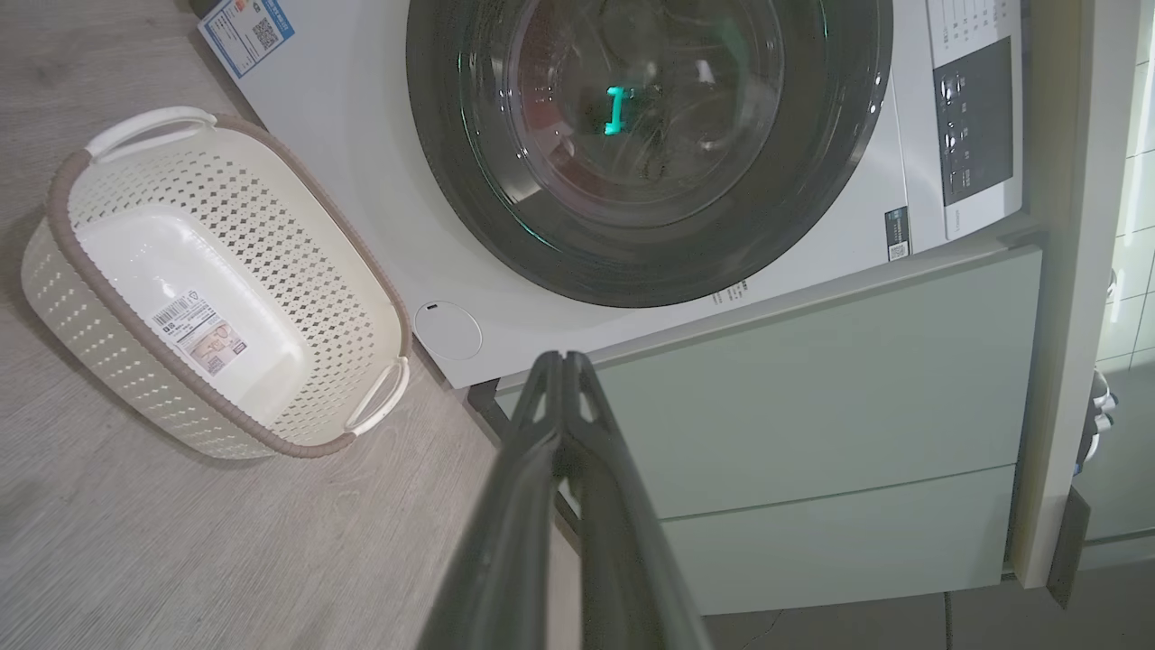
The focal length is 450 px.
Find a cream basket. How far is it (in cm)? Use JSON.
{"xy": [206, 283], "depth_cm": 47.6}
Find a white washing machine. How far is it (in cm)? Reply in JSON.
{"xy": [668, 159], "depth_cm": 53.1}
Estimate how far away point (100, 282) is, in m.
0.280
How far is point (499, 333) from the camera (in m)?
0.699
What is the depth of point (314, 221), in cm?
49.4
